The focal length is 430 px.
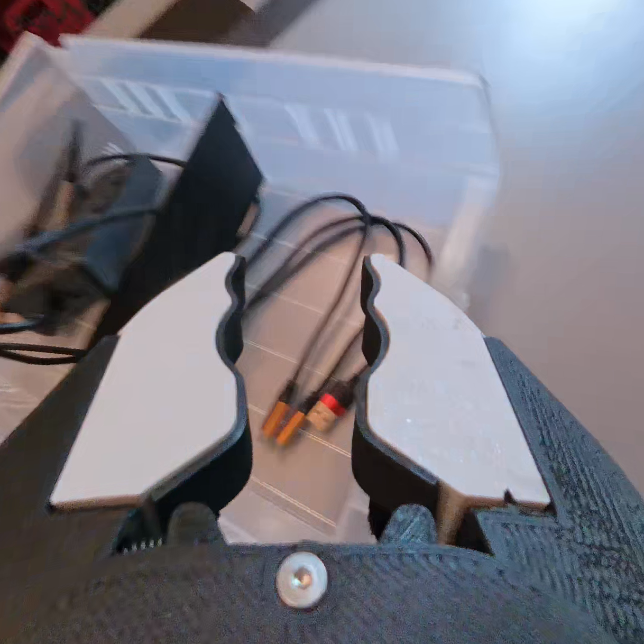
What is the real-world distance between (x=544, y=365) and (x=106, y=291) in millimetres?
220

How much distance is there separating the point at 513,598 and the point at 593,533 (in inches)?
0.75

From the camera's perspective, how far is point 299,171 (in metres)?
0.263

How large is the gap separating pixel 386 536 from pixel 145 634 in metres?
0.031

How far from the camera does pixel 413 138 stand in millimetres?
196

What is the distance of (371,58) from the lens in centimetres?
29.8

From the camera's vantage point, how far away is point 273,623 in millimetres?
49

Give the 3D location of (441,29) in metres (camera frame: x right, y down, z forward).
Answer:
(0.083, -0.208, 0.287)

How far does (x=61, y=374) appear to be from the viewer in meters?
0.293

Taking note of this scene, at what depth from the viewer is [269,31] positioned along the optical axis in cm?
33.2

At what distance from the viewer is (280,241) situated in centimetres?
27.9

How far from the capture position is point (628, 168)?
0.234 meters

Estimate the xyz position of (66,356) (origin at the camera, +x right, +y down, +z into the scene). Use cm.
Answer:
(-13.8, 1.6, 22.5)

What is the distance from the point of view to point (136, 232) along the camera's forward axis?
0.724 ft

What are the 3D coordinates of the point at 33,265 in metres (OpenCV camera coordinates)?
(-0.138, -0.029, 0.195)
